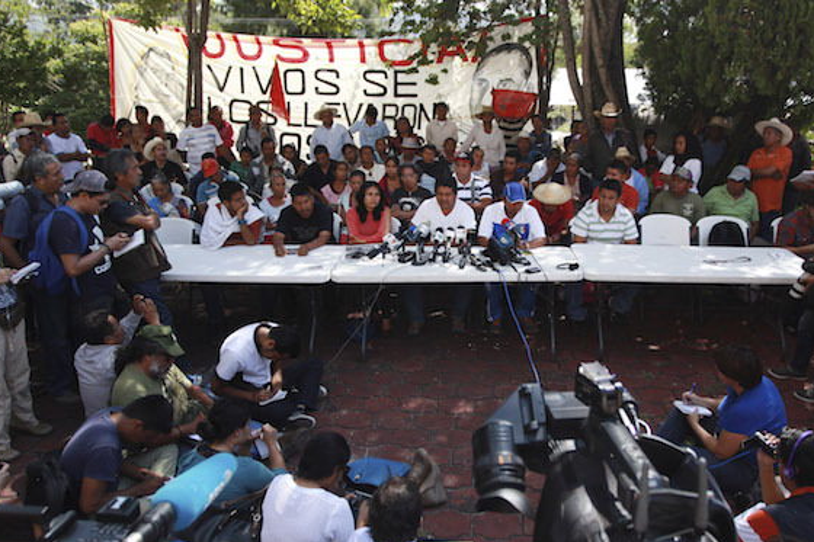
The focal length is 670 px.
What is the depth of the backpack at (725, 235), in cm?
669.1
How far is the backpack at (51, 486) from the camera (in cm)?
293.9
